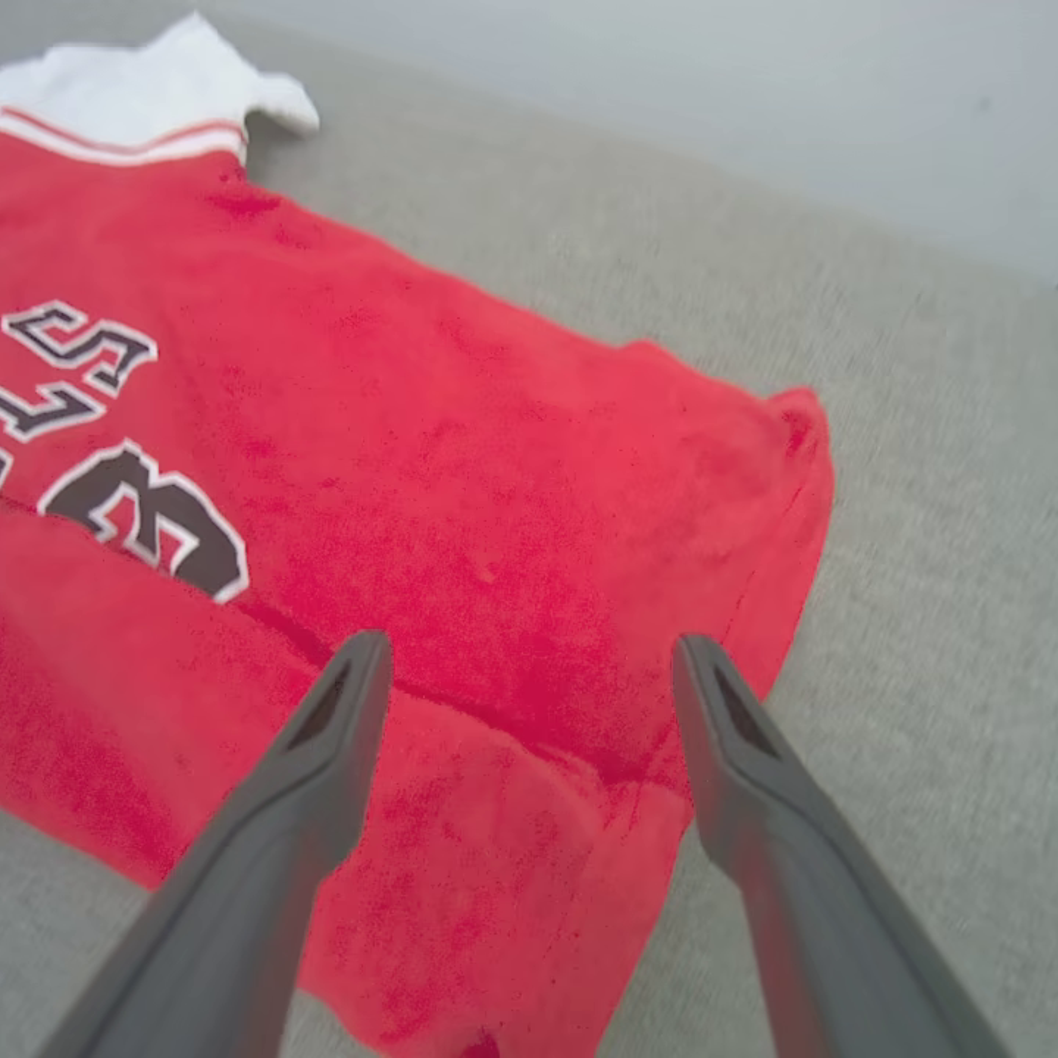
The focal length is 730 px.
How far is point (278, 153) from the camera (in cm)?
31.8
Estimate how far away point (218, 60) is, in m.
0.340
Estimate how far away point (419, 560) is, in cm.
21.5
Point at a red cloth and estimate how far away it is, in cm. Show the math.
Location: (465, 531)
Edge pixels: (0, 806), (353, 229)
Apparent size = √((353 - 0)² + (806 - 229)²) = 676 px
Real size ≈ 21.9 cm
Depth = focal length × real size / apparent size = 730 × 21.9 / 676 = 23.6 cm
